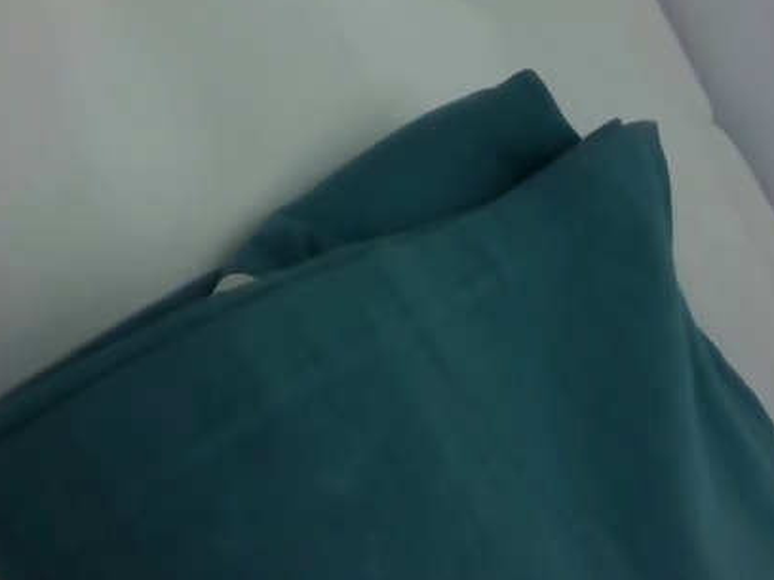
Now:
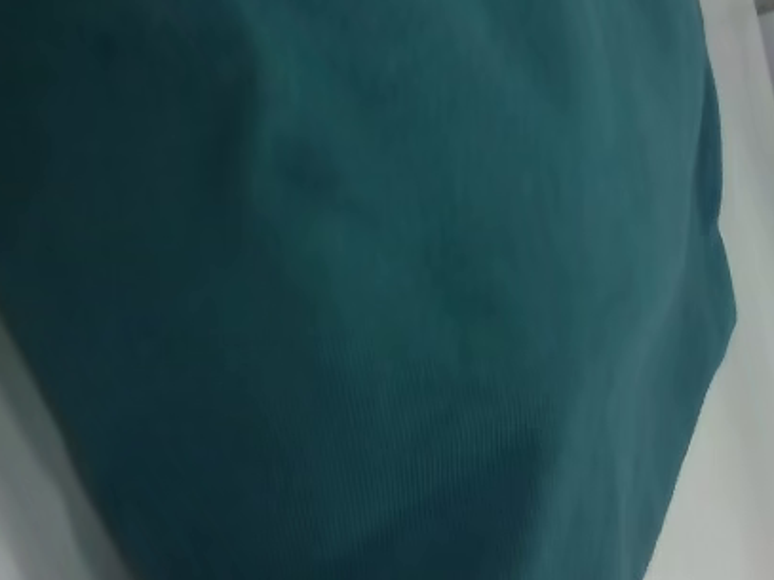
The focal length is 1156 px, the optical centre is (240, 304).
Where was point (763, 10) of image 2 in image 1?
out of view
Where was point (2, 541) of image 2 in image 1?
out of view
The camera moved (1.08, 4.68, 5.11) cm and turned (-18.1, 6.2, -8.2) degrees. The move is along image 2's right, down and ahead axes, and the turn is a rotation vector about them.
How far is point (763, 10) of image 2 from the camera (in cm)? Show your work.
Same point in image 1: out of view, so can't triangulate
Estimated depth: about 65.3 cm
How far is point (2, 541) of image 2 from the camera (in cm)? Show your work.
Same point in image 1: out of view, so can't triangulate
Estimated depth: about 15.8 cm
